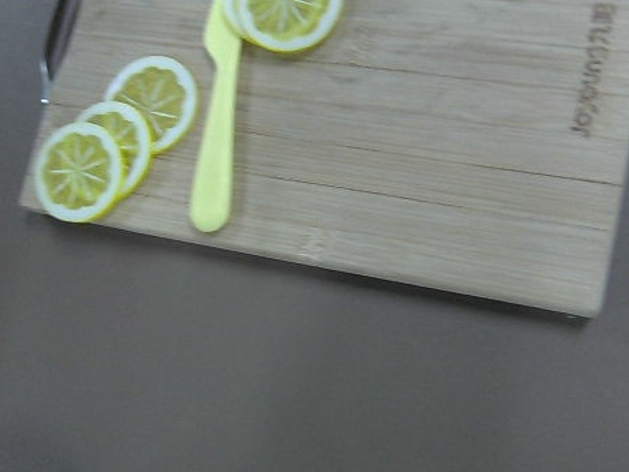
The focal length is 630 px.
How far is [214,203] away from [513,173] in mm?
156

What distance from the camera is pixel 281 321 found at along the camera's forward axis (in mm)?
346

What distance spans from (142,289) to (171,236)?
0.039m

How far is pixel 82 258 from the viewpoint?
384 millimetres

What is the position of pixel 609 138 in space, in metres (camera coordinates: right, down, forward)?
(0.143, -0.047, 0.303)

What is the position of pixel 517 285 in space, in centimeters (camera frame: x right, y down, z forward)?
(9.9, 2.4, 30.2)

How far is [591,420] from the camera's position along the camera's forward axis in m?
0.298

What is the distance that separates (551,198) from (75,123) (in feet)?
0.870

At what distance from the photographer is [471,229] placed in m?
0.312

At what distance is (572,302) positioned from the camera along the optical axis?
0.968ft

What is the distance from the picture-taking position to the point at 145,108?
1.203 feet

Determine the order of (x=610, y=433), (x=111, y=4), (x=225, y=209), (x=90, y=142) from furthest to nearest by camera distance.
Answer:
(x=111, y=4), (x=90, y=142), (x=225, y=209), (x=610, y=433)

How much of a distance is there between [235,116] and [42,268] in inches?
6.02

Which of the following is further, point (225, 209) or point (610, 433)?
point (225, 209)

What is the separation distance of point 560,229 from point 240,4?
207 millimetres

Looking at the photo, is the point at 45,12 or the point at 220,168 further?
the point at 45,12

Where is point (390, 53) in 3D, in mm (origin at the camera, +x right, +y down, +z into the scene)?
(41, -97, 339)

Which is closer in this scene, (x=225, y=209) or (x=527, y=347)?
(x=527, y=347)

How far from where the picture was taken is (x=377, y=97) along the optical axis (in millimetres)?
336

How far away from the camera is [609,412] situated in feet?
0.974

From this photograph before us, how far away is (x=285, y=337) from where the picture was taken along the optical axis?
34.4 centimetres

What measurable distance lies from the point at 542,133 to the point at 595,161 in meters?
0.029

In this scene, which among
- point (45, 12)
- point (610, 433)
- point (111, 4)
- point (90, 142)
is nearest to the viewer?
point (610, 433)
